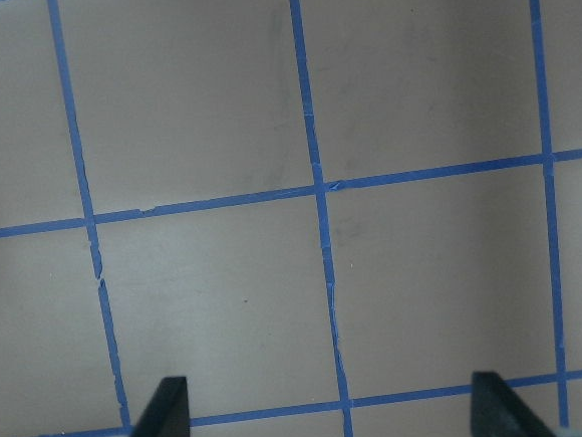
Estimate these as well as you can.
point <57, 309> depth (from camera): 50.1 centimeters
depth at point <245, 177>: 48.4 centimeters
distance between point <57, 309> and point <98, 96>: 23.1 centimeters
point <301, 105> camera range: 47.5 centimeters
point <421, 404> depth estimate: 51.2 centimeters
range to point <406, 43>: 46.7 centimeters
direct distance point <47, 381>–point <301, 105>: 40.6 centimeters
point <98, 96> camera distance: 47.5 centimeters
